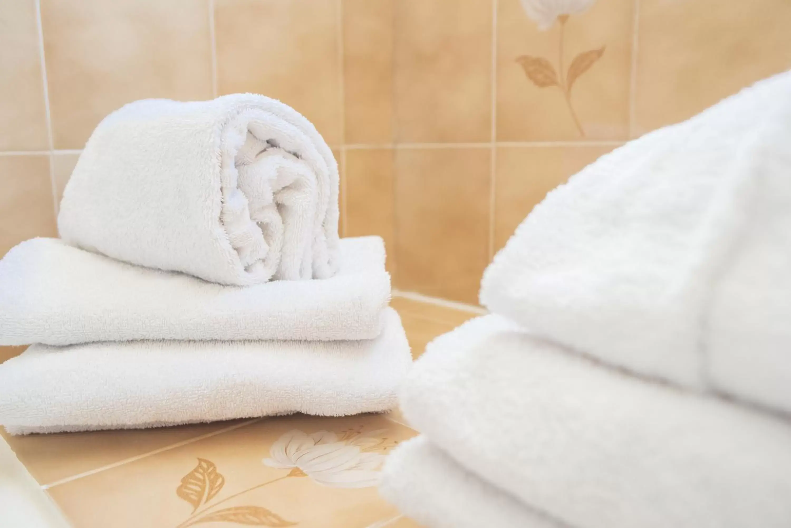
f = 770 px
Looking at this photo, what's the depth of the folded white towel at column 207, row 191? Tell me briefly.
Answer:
The folded white towel at column 207, row 191 is at a depth of 59.2 cm.
